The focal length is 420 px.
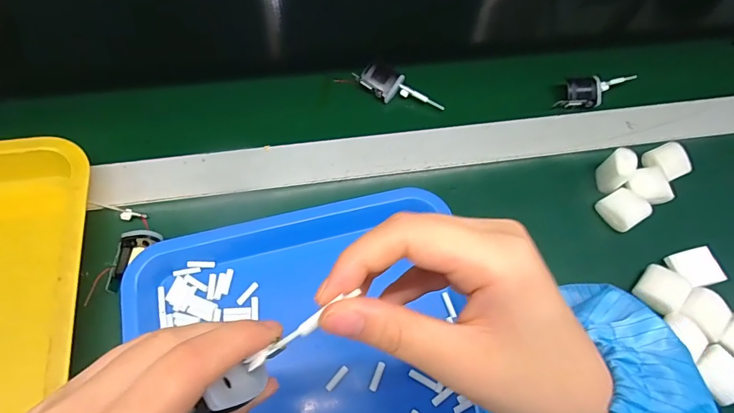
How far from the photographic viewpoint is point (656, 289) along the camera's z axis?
0.38 metres

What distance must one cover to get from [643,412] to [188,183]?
38.1cm

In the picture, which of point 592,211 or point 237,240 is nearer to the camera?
point 237,240

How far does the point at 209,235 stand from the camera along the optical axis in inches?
14.78

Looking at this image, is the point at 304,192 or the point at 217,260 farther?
the point at 304,192

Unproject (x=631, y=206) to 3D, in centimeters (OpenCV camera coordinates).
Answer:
(25.1, 0.0, 41.8)

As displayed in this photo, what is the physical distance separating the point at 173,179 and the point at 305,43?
1.560 feet

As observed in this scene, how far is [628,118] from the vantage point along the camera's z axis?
0.49 meters

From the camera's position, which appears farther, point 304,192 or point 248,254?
point 304,192

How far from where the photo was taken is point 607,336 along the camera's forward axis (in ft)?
0.63

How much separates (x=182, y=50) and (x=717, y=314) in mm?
768

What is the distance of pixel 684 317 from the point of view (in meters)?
0.37

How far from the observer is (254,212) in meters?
0.40

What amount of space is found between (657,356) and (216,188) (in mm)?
358

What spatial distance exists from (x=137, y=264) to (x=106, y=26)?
478 mm

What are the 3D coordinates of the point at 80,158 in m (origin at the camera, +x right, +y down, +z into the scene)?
(-0.256, -0.043, 0.367)

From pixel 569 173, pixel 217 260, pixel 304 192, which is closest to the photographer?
pixel 217 260

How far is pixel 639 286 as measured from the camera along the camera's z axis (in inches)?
15.43

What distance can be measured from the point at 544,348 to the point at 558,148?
1.252 ft

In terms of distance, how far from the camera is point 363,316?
148 mm

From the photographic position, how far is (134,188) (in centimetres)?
39.7

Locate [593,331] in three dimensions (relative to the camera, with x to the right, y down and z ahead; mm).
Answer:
(102, 56, 195)

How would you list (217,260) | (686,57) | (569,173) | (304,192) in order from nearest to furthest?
(217,260) < (304,192) < (569,173) < (686,57)
